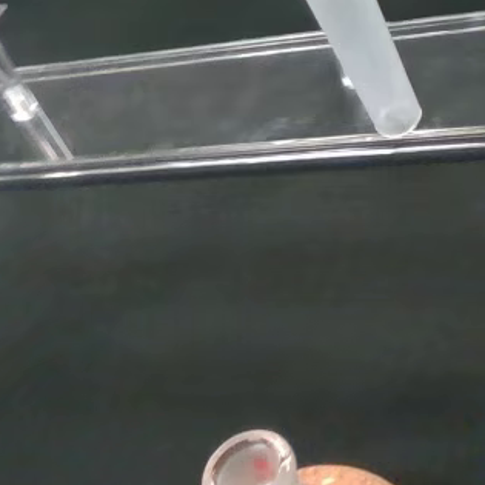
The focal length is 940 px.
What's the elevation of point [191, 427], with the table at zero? 0 millimetres
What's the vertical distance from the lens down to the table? 312 millimetres
